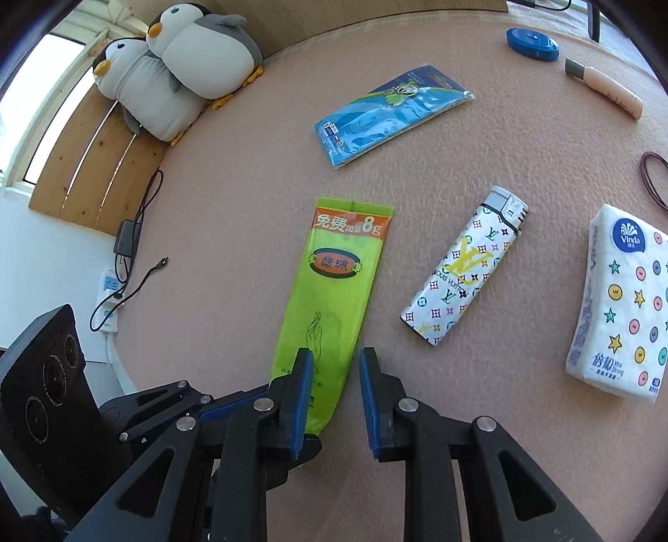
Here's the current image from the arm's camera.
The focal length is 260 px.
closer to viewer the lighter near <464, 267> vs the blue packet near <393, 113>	the lighter
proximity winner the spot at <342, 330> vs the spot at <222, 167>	the spot at <342, 330>
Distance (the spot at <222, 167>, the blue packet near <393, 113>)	20 centimetres
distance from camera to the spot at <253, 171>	21 centimetres
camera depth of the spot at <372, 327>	13 centimetres
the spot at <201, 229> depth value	24 centimetres
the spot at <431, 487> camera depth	4 centimetres
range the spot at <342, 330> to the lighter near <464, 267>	7 centimetres
